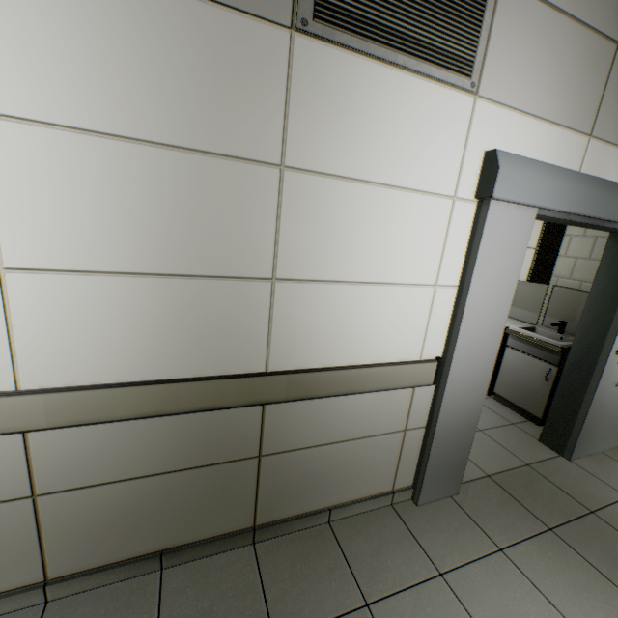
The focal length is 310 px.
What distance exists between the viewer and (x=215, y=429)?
158cm

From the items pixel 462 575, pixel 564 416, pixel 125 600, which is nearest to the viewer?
pixel 125 600

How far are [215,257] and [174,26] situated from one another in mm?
817

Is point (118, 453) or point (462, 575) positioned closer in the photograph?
point (118, 453)

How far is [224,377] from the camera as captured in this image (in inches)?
57.7

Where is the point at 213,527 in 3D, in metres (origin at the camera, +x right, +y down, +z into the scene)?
(-0.54, 1.24, 1.75)

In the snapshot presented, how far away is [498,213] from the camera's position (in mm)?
1758

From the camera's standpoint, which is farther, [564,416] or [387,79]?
[564,416]

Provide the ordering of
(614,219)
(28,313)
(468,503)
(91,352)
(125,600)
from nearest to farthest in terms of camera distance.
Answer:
(28,313) < (91,352) < (125,600) < (614,219) < (468,503)

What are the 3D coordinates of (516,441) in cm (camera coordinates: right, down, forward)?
(210, 134, 313)

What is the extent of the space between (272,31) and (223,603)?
260cm

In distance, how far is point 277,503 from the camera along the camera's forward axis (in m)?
1.87

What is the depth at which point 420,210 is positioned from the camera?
1664 millimetres

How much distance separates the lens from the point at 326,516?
2.03 metres

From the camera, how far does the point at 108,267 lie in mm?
1220

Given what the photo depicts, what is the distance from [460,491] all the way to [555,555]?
0.61 metres

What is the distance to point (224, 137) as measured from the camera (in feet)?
4.07

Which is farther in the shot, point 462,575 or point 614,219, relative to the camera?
point 614,219

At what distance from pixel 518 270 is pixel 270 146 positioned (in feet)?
5.48

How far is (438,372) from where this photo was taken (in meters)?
2.05

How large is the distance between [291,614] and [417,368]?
1.43m

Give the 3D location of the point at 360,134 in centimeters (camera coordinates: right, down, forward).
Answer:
(24, -81, 143)

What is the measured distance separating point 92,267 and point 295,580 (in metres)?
1.88
